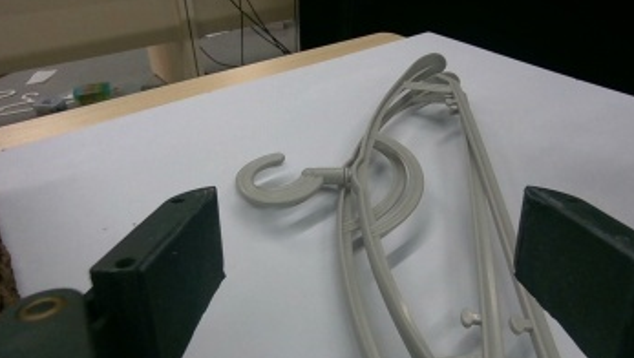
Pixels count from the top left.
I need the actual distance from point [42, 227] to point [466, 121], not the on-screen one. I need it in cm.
Approximately 33.7 cm

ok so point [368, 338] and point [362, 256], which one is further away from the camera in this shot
Point [362, 256]

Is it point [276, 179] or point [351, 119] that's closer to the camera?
Point [276, 179]

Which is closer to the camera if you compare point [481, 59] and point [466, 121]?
Point [466, 121]

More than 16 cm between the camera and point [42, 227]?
Yes

